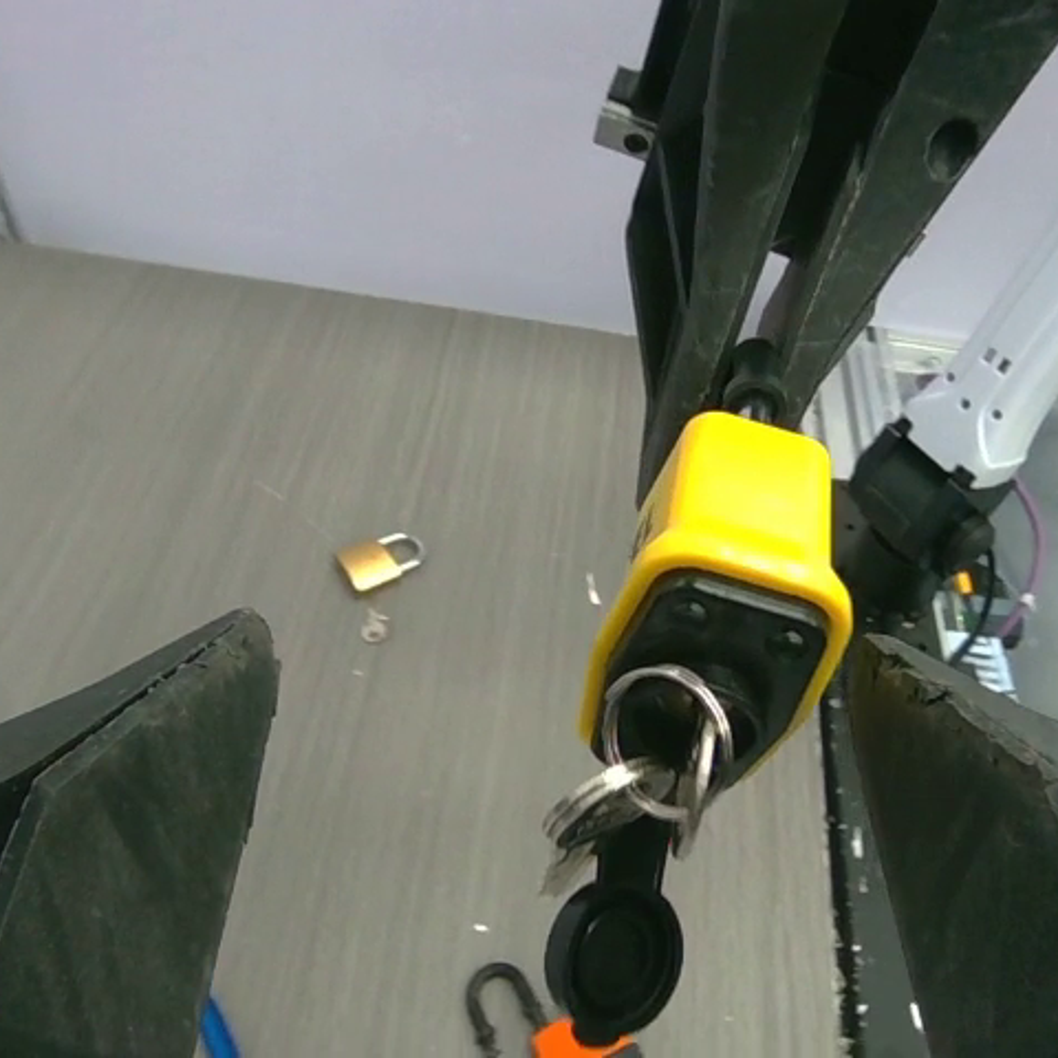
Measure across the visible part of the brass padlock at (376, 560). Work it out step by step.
True span ≈ 5.4 cm
Edges: (347, 573), (419, 543)
Apparent span = √((419 - 347)² + (573 - 543)²) = 78 px
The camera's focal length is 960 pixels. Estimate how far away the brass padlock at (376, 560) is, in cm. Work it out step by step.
Distance from the camera = focal length × true span / apparent span = 960 × 5.4 / 78 = 66.5 cm
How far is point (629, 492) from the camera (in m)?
0.72
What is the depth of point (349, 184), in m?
0.80
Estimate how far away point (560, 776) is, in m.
0.56
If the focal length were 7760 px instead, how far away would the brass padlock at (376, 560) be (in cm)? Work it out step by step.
Distance from the camera = focal length × true span / apparent span = 7760 × 5.4 / 78 = 537.2 cm
